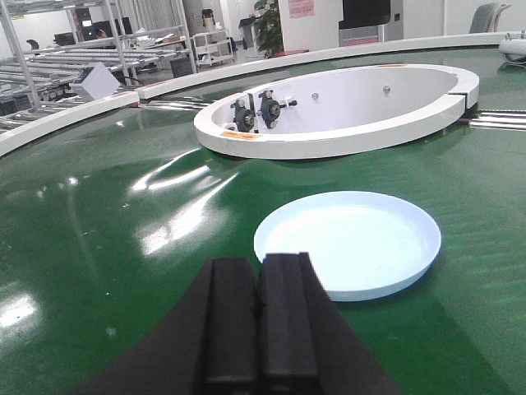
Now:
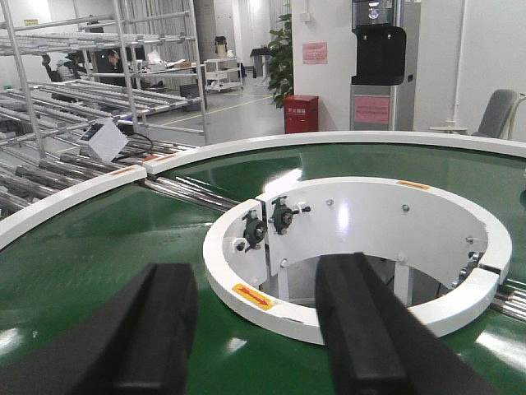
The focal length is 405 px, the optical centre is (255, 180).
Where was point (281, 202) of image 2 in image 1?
[267, 95]
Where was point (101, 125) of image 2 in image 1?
[92, 68]
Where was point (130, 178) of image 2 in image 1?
[123, 102]
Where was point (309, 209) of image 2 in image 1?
[295, 103]
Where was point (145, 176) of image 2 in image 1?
[137, 100]
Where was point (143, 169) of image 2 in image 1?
[135, 94]
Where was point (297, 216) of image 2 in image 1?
[285, 109]
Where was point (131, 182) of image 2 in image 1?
[124, 105]
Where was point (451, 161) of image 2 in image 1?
[432, 55]
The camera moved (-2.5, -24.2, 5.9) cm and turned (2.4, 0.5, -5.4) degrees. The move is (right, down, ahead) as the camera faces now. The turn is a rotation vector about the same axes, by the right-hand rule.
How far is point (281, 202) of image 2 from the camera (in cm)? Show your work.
Same point in image 1: (267, 95)
Lens distortion: small
With the camera's turn undone = (267, 95) rotated by (-2.4, -0.5, 5.4) degrees = (270, 114)
Shift in y = 114 − 202 = -88 px
Pixels from centre = 114 − 180 = -66 px
Depth = (focal length × move down − pixels from centre × move ahead) / shift = (405 × (-24.2) − (-66) × 5.9) / (-88) = (-9801 − (-389.4)) / (-88) = -9411.6 / (-88) = 107.0 cm
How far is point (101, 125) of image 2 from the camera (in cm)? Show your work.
Same point in image 1: (92, 68)
Lens distortion: small
With the camera's turn undone = (92, 68) rotated by (-2.4, -0.5, 5.4) degrees = (100, 71)
Shift in y = 71 − 125 = -54 px
Pixels from centre = 71 − 180 = -109 px
Depth = (focal length × move down − pixels from centre × move ahead) / shift = (405 × (-24.2) − (-109) × 5.9) / (-54) = (-9801 − (-643.1)) / (-54) = -9157.9 / (-54) = 169.6 cm
